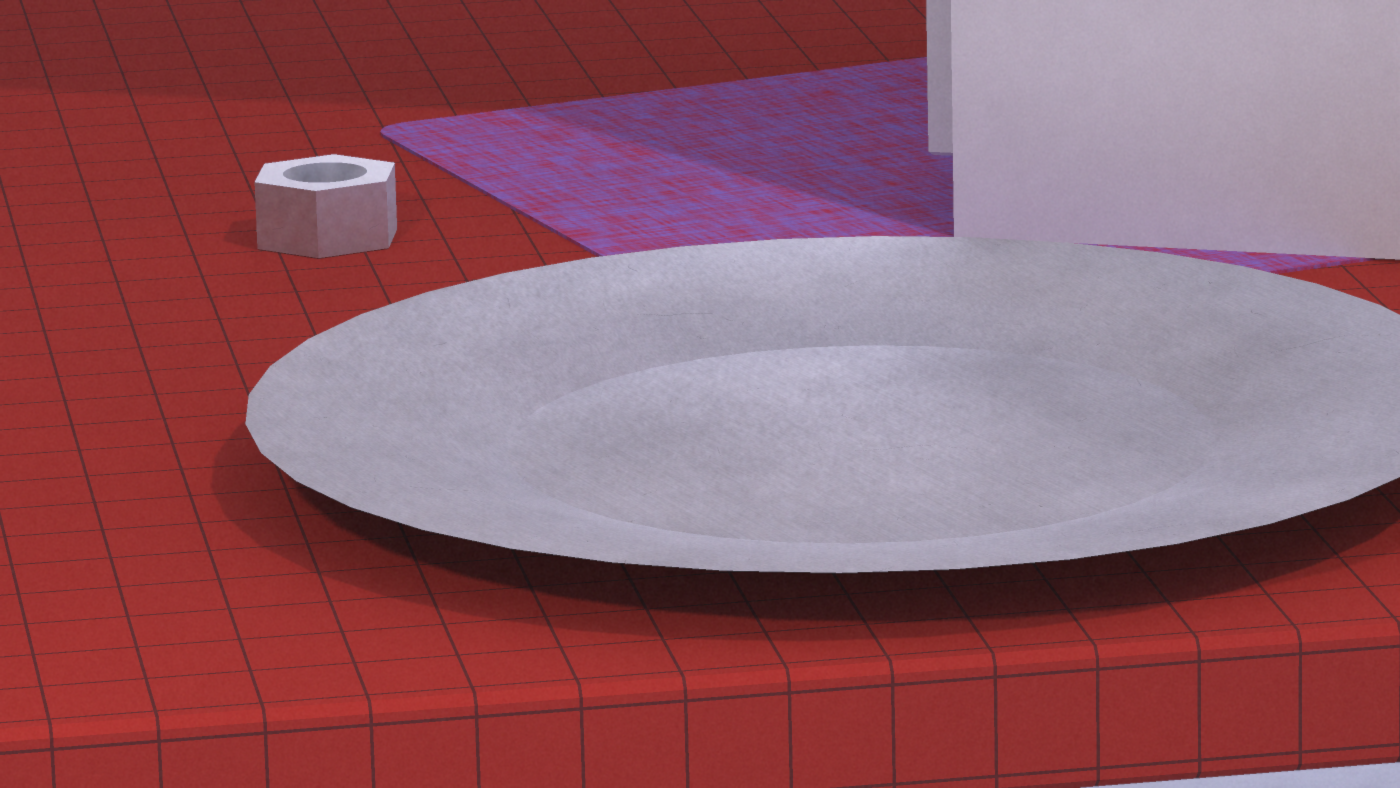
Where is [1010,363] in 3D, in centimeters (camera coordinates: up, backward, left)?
(0.7, -146.4, -6.9)

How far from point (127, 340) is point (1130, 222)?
24.4 centimetres

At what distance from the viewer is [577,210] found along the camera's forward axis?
162.4 cm

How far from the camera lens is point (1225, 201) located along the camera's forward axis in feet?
5.143

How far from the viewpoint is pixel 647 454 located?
1401mm

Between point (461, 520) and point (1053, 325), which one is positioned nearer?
point (461, 520)

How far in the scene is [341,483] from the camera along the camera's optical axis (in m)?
1.349

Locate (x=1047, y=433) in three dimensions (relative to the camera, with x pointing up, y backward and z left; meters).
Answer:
(-0.008, -1.409, -0.074)

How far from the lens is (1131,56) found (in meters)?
1.565

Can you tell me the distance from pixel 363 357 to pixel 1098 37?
22.0 centimetres

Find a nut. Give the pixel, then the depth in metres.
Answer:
[326,206], 1.584 metres

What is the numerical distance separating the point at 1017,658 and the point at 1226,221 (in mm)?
309

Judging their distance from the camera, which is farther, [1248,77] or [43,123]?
[43,123]

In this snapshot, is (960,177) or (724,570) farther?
(960,177)

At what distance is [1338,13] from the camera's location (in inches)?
60.92

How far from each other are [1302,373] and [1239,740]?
154 mm

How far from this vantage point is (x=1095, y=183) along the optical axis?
1.576m

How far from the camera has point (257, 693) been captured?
49.89 inches
